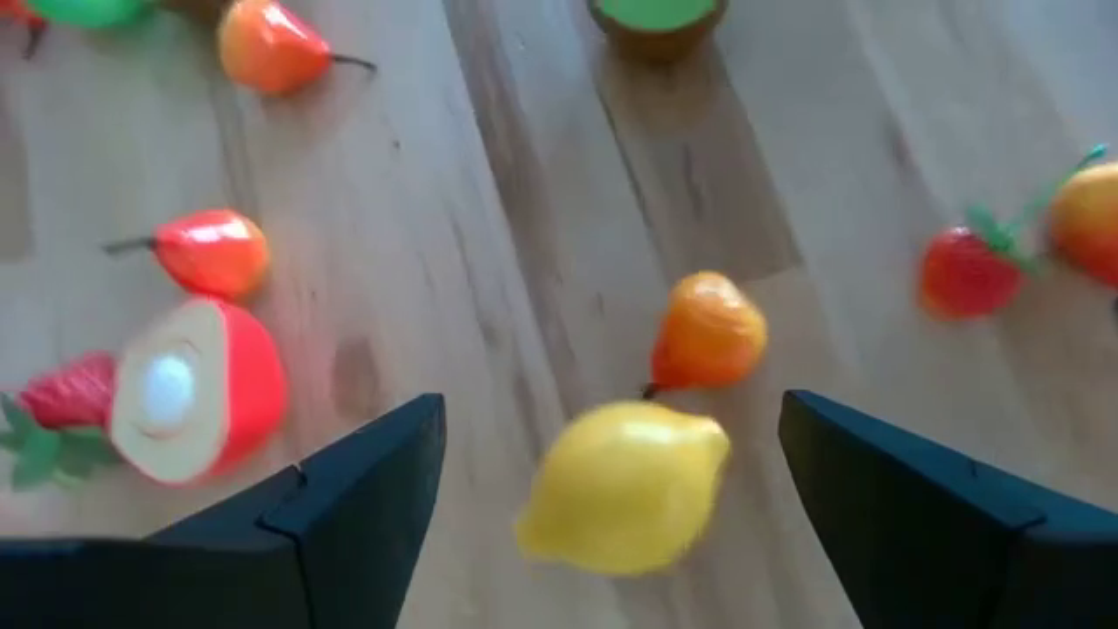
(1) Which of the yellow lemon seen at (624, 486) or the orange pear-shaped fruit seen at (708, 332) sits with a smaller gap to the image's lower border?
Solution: the yellow lemon
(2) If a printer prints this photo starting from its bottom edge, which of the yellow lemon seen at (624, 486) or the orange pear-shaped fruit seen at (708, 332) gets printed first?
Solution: the yellow lemon
